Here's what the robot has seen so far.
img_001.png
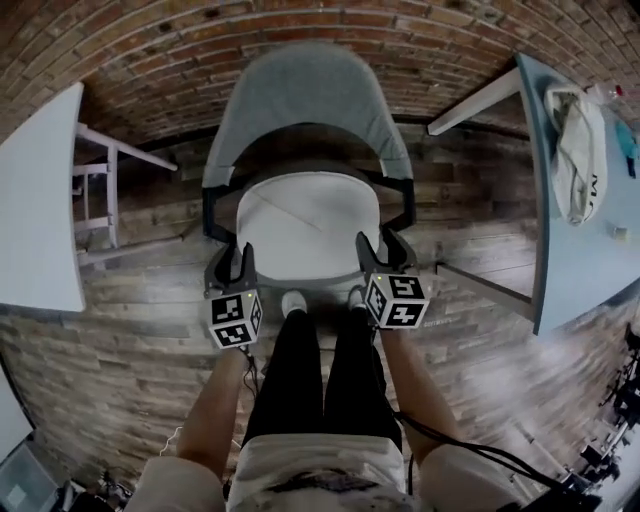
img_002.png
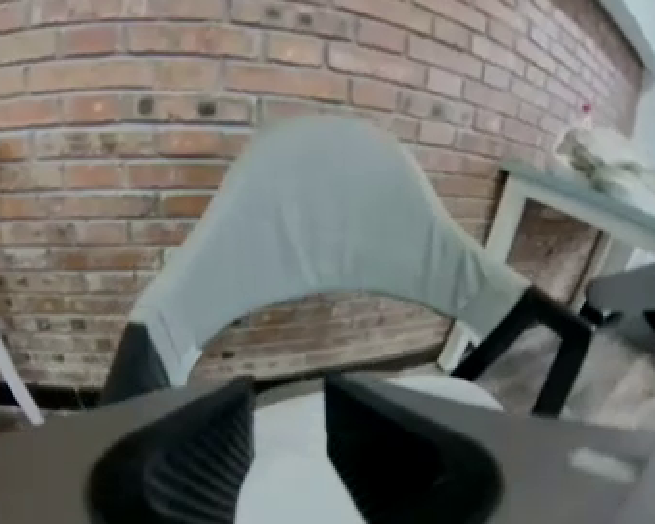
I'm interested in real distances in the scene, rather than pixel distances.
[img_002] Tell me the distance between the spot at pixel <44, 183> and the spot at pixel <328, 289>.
55.6cm

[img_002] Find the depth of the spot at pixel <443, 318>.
100.4cm, roughly.

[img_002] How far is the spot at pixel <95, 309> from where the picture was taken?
52.0cm, roughly.

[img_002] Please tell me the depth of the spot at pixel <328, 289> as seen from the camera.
That's 47.0cm.

